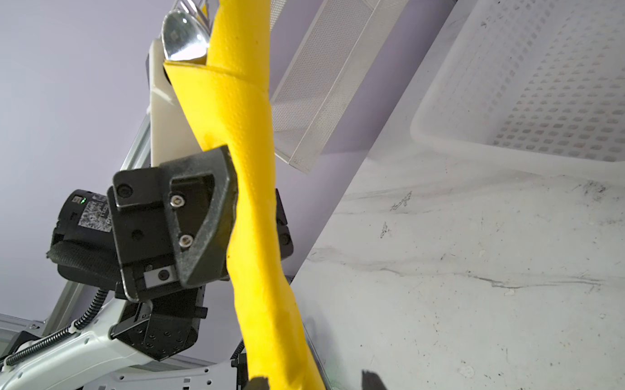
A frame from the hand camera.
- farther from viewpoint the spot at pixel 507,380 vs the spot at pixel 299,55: The spot at pixel 299,55.
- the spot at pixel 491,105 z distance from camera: 430 millimetres.
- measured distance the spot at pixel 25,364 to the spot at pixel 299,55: 574 millimetres.
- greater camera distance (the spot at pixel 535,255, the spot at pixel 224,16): The spot at pixel 535,255.
